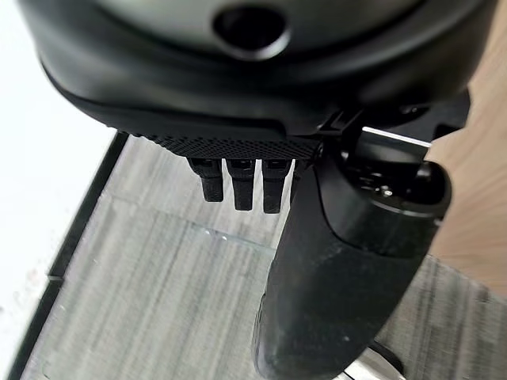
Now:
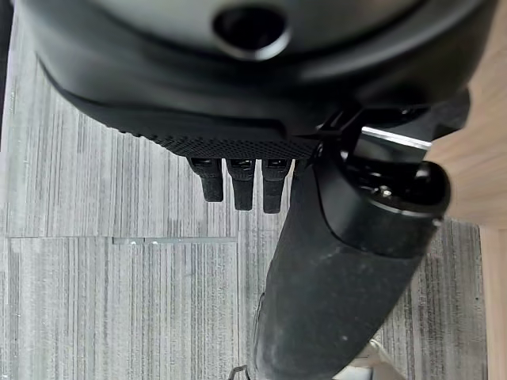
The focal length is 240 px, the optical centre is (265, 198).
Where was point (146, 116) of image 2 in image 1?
on the gripper
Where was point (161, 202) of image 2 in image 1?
hidden
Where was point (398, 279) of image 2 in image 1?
on the gripper
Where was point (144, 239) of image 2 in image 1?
[217, 232]
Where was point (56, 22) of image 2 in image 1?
on the gripper
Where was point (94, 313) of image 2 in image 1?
[155, 280]
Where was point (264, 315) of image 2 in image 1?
on the gripper
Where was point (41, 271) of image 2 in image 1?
[127, 231]
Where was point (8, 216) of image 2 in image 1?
[119, 180]
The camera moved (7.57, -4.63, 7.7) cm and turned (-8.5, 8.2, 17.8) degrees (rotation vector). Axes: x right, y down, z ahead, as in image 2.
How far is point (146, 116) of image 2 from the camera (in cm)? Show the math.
Match in image 1: it moves with the camera, so can't triangulate
Estimated depth ≈ 5.7 cm
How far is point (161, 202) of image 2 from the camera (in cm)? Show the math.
Match in image 1: hidden, so can't triangulate
Estimated depth ≈ 54.3 cm
